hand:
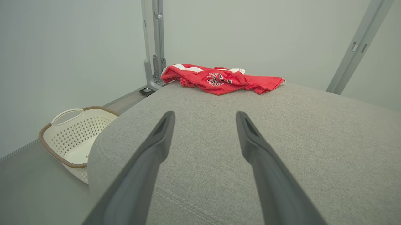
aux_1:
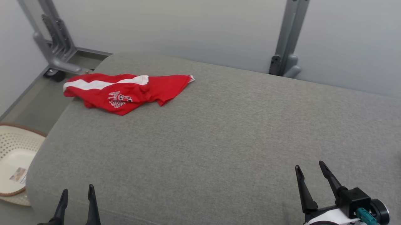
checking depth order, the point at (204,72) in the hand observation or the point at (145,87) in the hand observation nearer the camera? The point at (204,72) in the hand observation.
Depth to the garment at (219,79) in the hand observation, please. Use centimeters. 38.8 cm.
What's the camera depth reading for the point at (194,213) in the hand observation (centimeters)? 19.1 cm.
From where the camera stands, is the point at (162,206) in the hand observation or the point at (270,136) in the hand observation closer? The point at (162,206) in the hand observation.
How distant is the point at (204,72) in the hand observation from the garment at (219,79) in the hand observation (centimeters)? 5.2 cm.
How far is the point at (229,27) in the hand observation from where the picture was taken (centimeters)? 78.6 cm.
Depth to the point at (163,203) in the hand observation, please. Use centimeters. 20.5 cm.
